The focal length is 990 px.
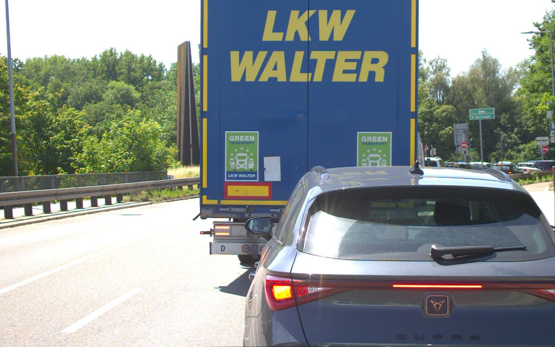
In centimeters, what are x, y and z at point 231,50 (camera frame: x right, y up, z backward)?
(-51, 140, -1164)

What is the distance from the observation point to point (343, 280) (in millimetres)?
4240

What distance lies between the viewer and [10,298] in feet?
35.6

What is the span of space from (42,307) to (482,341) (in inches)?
275

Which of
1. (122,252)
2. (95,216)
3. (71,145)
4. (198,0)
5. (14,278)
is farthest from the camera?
(71,145)

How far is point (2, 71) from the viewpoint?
35.1 metres

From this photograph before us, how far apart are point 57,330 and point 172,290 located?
2801mm

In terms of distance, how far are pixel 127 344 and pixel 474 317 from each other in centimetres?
441

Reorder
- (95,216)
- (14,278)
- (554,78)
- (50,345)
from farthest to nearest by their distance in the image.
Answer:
1. (554,78)
2. (95,216)
3. (14,278)
4. (50,345)

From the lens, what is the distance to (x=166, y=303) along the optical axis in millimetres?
10521

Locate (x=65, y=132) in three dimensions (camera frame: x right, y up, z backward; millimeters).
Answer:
(-9992, 1765, -47072)

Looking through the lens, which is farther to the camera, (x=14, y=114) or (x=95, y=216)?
(x=14, y=114)

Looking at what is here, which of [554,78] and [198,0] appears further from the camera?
[554,78]

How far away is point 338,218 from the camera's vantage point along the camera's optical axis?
4.60 m

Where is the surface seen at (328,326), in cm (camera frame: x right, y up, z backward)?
(22, -66, -421)

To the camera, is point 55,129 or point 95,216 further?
point 55,129

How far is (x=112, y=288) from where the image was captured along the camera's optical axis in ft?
38.2

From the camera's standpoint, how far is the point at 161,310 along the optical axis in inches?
389

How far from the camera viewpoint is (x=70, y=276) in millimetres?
12912

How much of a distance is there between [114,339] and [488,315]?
4.77m

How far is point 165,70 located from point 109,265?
3942 mm

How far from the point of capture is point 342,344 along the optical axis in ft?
13.7

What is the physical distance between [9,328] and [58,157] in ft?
124
